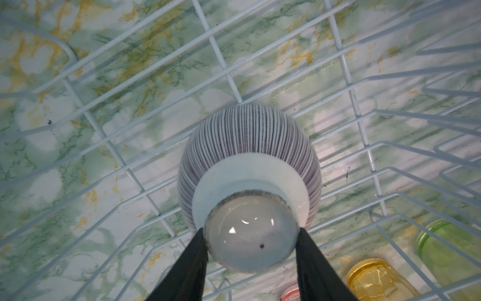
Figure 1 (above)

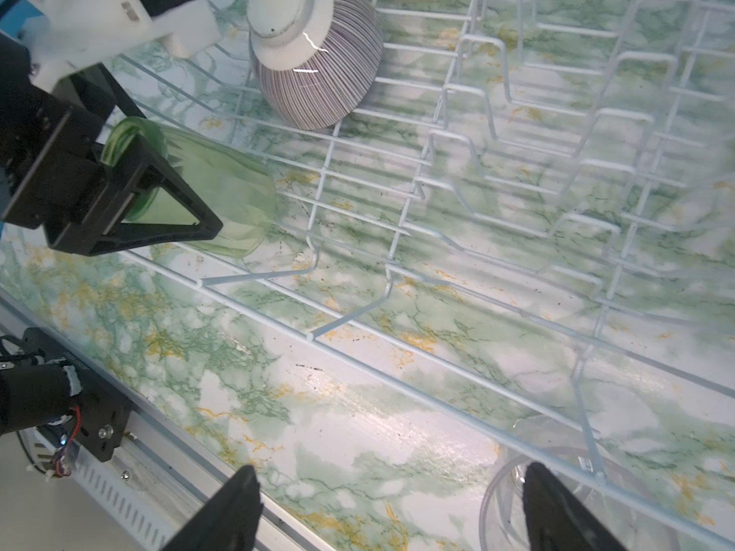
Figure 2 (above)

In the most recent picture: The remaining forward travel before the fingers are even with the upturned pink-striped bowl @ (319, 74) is 221 millimetres.
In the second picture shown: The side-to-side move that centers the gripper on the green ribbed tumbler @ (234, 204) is 116 millimetres left.
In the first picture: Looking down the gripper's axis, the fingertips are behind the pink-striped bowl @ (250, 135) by 29 millimetres.
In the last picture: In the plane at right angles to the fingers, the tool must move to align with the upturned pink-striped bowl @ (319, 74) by 48 millimetres left and 108 millimetres up.
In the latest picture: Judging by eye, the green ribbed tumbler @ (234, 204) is 258 millimetres from the camera.
